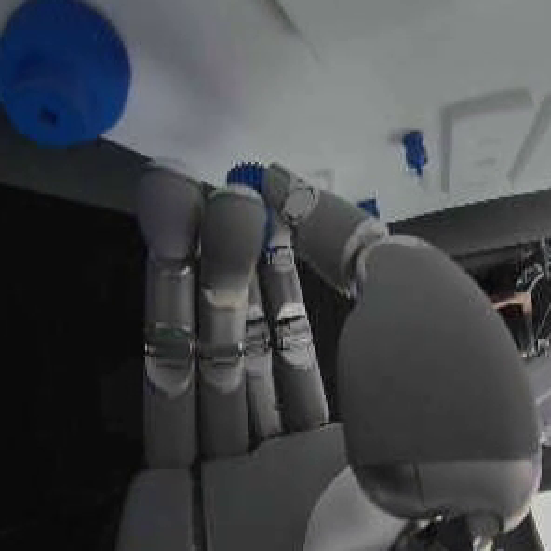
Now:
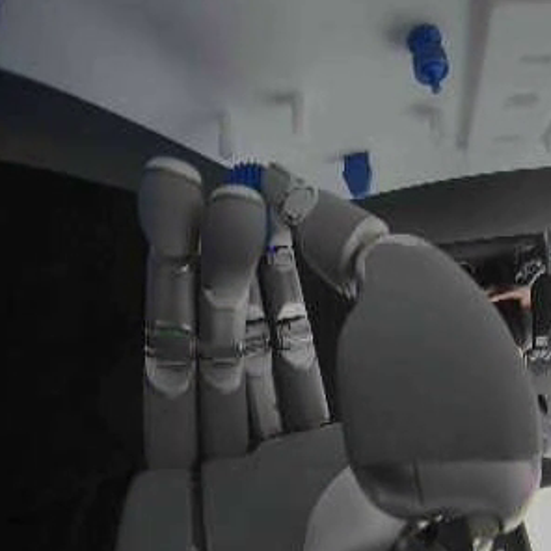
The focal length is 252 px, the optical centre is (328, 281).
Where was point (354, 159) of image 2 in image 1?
[365, 205]
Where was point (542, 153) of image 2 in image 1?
[507, 188]
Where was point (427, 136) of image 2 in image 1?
[417, 187]
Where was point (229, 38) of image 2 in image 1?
[290, 143]
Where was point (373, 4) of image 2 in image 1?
[380, 126]
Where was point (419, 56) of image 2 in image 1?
[407, 154]
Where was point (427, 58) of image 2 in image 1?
[412, 155]
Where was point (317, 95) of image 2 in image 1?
[341, 170]
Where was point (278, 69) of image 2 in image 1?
[318, 158]
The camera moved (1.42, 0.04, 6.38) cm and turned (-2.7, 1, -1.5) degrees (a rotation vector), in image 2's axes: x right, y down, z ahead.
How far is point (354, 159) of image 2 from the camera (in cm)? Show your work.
In image 1: (365, 205)
Lens distortion: too large to triangulate
Depth ≈ 16.6 cm
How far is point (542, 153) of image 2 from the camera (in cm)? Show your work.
In image 1: (507, 188)
Lens distortion: too large to triangulate
Depth ≈ 14.7 cm
